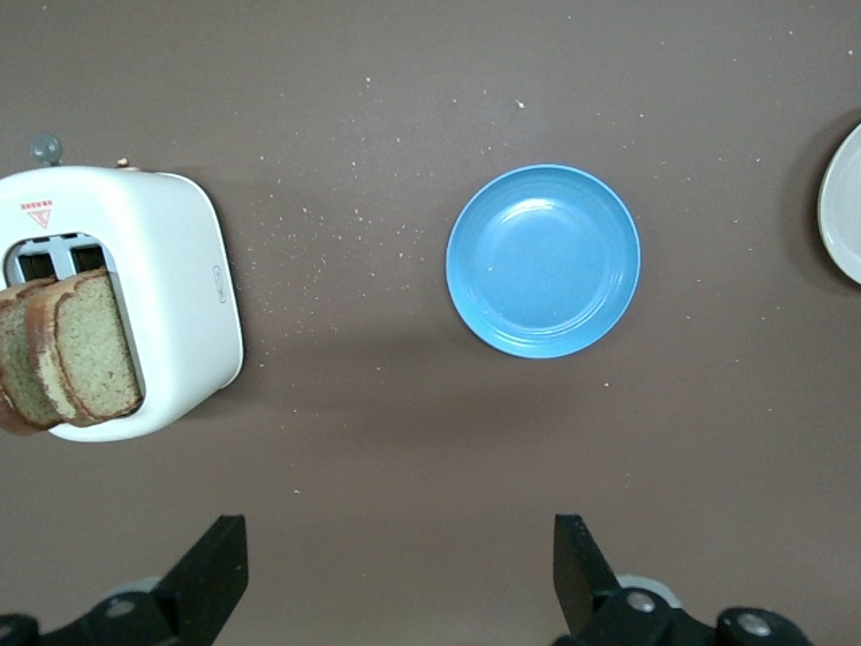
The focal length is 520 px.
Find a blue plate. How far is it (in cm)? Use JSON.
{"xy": [542, 261], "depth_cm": 54.8}
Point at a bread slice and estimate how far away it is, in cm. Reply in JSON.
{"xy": [78, 349], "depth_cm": 36.2}
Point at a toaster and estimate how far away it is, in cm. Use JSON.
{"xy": [141, 225], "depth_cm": 40.6}
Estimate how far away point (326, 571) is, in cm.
63.9
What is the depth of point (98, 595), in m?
0.651
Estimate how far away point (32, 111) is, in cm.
52.8
